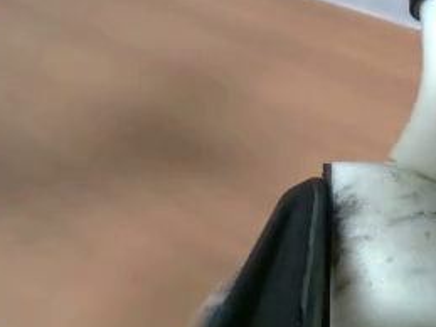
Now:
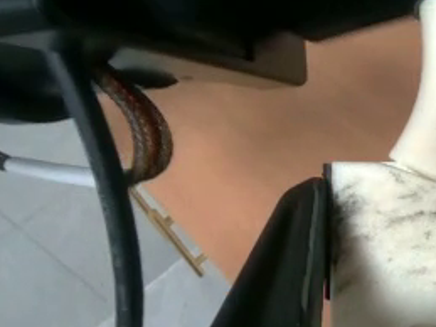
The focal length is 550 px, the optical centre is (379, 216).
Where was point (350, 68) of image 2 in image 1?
[187, 162]
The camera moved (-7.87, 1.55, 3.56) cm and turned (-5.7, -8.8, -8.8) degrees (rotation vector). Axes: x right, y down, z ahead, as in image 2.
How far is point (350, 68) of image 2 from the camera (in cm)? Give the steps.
Match in image 1: (187, 162)
Lens distortion: small
With the camera's turn undone = (187, 162) rotated by (5.7, 8.8, 8.8) degrees = (289, 87)
Parallax in x = 289 - 350 = -61 px
Pixels from centre = 289 - 379 = -90 px
Depth = (focal length · move right - pixels from centre · move ahead) / parallax = (550 · (-7.87) - (-90) · 3.56) / (-61) = (-4328.5 - (-320.4)) / (-61) = -4008.1 / (-61) = 65.7 cm
